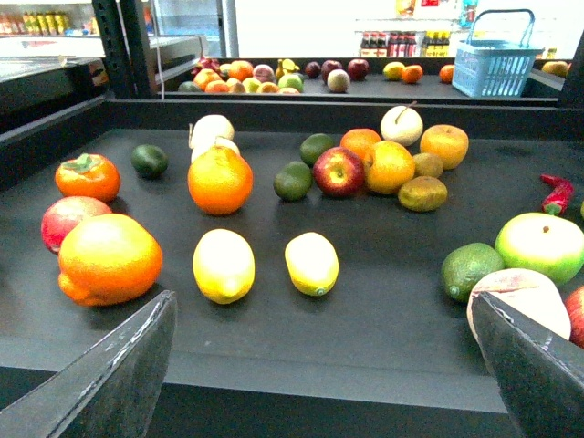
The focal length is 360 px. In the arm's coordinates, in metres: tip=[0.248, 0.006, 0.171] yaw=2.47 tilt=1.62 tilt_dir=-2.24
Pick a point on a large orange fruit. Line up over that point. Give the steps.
Large orange fruit: pixel (110, 259)
Where the gripper would land: below the picture
Offset right in the picture ≈ -0.194 m
Offset up in the picture ≈ 0.223 m
Picture right, in the arm's axes = (cos(yaw), sin(yaw)) = (cos(2.47), sin(2.47)) = (-0.783, 0.622)
Picture up, in the arm's axes = (-sin(yaw), cos(yaw)) = (-0.622, -0.783)
Move = offset right × picture right + offset up × picture up = -0.194 × (-0.783, 0.622) + 0.223 × (-0.622, -0.783) = (0.013, -0.295) m
Goal = tip + move = (0.248, 0.006) + (0.013, -0.295) = (0.261, -0.289) m
Distance to move = √(0.013² + (-0.295)²) = 0.295 m
Lined up to begin with (within 0.02 m)? 0.295 ≥ 0.02, so no
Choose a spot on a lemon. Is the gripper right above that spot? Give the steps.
Lemon: pixel (224, 265)
Where the gripper would land: below the picture
Offset right in the picture ≈ -0.085 m
Offset up in the picture ≈ 0.239 m
Picture right, in the arm's axes = (cos(yaw), sin(yaw)) = (cos(2.47), sin(2.47)) = (-0.783, 0.622)
Picture up, in the arm's axes = (-sin(yaw), cos(yaw)) = (-0.622, -0.783)
Move = offset right × picture right + offset up × picture up = -0.085 × (-0.783, 0.622) + 0.239 × (-0.622, -0.783) = (-0.082, -0.240) m
Goal = tip + move = (0.248, 0.006) + (-0.082, -0.240) = (0.166, -0.234) m
Distance to move = √((-0.082)² + (-0.240)²) = 0.254 m
Lined up (within 0.02 m)? 0.254 ≥ 0.02, so no
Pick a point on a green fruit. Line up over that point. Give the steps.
Green fruit: pixel (469, 270)
Where the gripper would land: below the picture
Offset right in the picture ≈ 0.174 m
Offset up in the picture ≈ 0.241 m
Picture right, in the arm's axes = (cos(yaw), sin(yaw)) = (cos(2.47), sin(2.47)) = (-0.783, 0.622)
Picture up, in the arm's axes = (-sin(yaw), cos(yaw)) = (-0.622, -0.783)
Move = offset right × picture right + offset up × picture up = 0.174 × (-0.783, 0.622) + 0.241 × (-0.622, -0.783) = (-0.286, -0.080) m
Goal = tip + move = (0.248, 0.006) + (-0.286, -0.080) = (-0.038, -0.074) m
Distance to move = √((-0.286)² + (-0.080)²) = 0.297 m
Lined up to begin with (within 0.02 m)? 0.297 ≥ 0.02, so no
